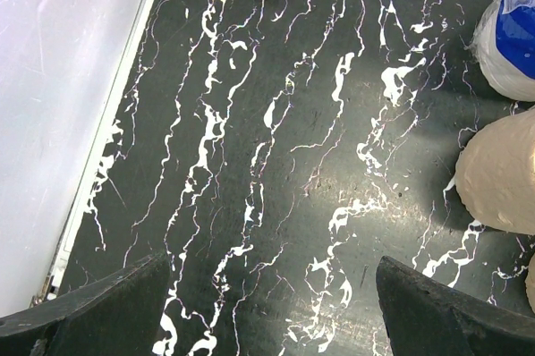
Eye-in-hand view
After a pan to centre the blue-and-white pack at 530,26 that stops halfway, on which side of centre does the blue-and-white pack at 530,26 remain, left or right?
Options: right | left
right
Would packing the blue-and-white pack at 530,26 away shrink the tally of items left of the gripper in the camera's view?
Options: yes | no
no
